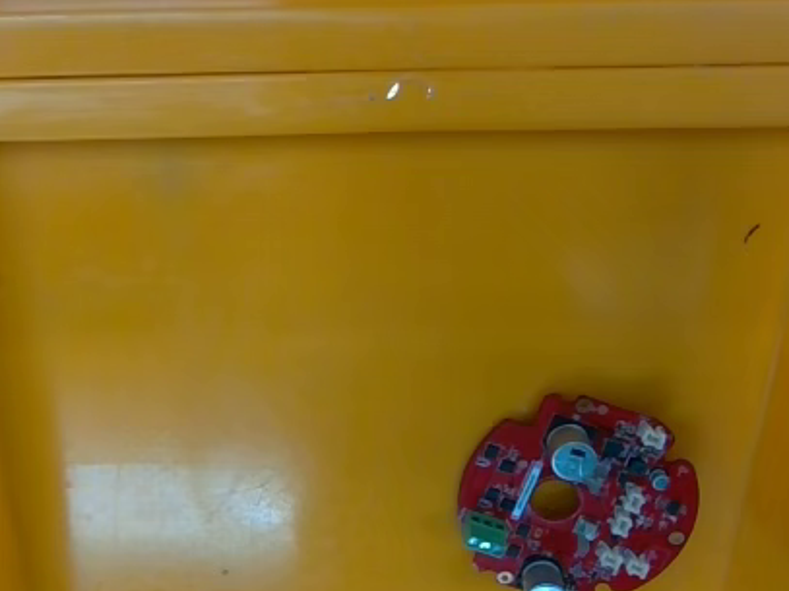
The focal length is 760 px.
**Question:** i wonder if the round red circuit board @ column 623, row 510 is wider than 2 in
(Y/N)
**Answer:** Y

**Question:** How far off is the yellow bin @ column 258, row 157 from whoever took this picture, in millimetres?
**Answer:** 256 mm or so.

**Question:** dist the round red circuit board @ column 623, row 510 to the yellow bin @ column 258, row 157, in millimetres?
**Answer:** Roughly 193 mm in a straight line.

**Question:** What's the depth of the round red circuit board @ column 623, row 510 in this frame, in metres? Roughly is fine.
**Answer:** I'd say 0.29 m.

